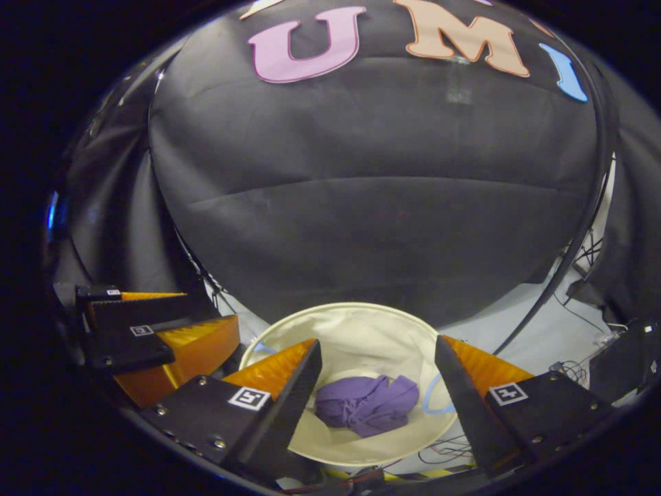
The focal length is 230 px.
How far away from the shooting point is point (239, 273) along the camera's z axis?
66.8cm

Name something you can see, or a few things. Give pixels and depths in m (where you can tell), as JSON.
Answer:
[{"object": "purple garment", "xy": [367, 404]}, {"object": "dark box", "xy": [622, 358]}, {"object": "round cream laundry hamper", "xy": [360, 324], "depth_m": 0.422}, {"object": "thin black rack pole", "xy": [580, 234]}]

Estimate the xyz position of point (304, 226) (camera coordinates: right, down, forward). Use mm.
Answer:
(-68, -64, 569)

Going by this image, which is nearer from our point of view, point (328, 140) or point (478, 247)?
point (328, 140)

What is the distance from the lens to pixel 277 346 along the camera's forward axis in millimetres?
383

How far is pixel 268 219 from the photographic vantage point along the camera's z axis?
22.35 inches

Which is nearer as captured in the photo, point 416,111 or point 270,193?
point 416,111

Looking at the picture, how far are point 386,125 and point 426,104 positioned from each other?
0.367 feet

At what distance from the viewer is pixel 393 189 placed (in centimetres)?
47.9

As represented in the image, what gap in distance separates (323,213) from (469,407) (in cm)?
52.2

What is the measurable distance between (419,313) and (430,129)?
0.670 meters

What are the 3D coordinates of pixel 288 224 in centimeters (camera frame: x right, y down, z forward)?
(-11.1, -6.8, 57.0)

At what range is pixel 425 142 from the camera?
0.404 metres

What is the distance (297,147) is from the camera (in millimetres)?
465

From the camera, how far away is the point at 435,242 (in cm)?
53.5

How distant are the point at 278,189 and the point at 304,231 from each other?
14.4cm

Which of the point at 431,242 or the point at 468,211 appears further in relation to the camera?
the point at 431,242

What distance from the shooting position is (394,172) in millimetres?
457
